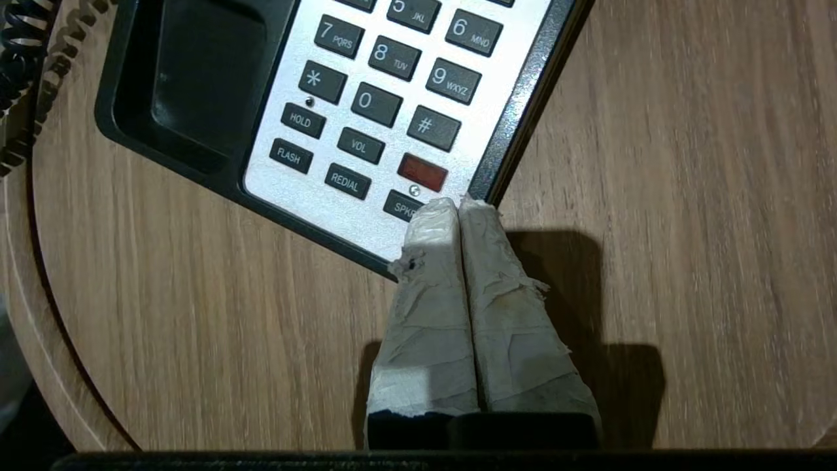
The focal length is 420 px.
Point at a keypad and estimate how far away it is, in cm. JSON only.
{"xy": [393, 57], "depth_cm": 13.3}
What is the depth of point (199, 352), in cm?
18.4
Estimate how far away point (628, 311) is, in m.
0.153
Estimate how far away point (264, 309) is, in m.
0.178
